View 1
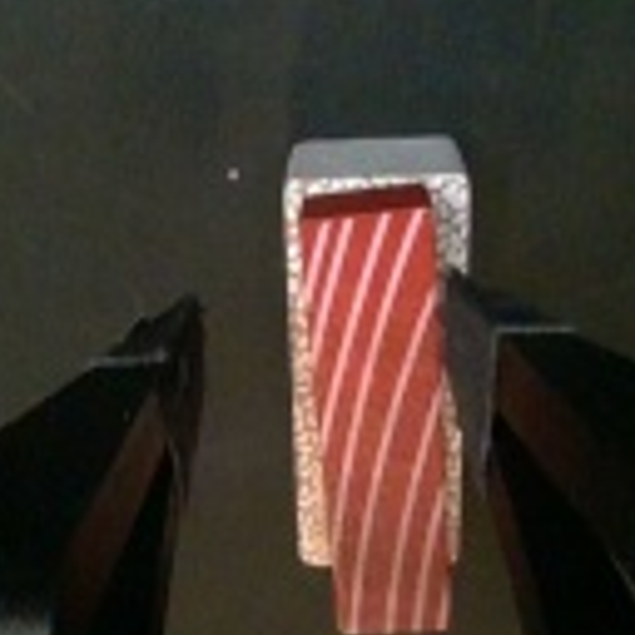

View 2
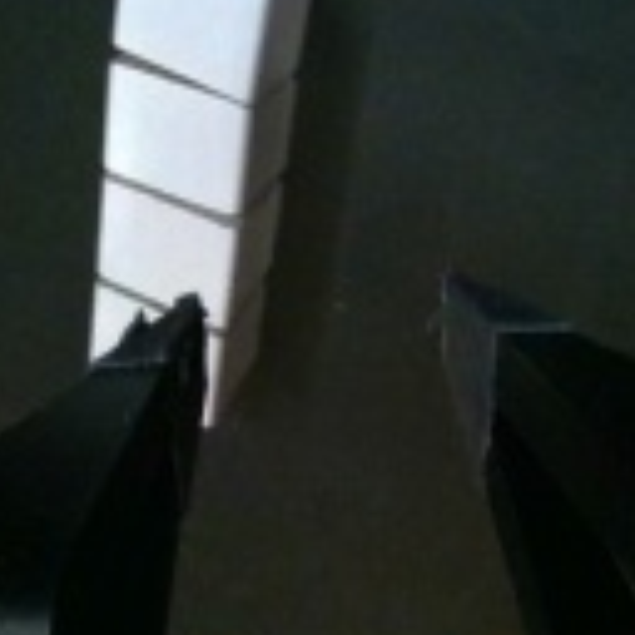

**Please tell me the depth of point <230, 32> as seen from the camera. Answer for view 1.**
15.6 cm

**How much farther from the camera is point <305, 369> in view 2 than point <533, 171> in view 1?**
6.6 cm

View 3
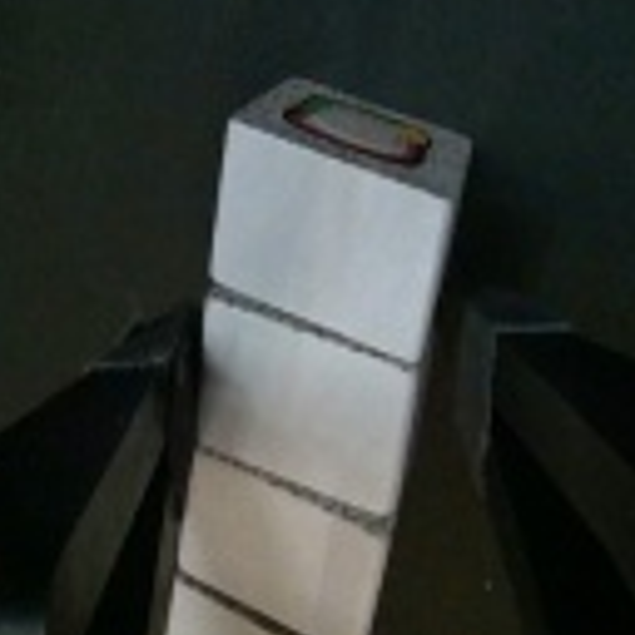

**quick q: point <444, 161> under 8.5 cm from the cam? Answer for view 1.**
no

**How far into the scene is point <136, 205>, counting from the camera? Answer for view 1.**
17.0 cm

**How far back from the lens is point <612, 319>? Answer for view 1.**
17.0 cm

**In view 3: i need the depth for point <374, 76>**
14.6 cm

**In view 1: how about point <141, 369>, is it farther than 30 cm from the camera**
no

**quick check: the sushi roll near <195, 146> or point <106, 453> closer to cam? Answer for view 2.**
point <106, 453>

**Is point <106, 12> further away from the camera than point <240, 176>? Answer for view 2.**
yes

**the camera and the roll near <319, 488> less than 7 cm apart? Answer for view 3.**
no

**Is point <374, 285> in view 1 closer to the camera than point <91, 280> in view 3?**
yes

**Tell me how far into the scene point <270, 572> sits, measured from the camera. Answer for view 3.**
13.7 cm

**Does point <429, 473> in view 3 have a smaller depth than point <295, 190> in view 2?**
yes

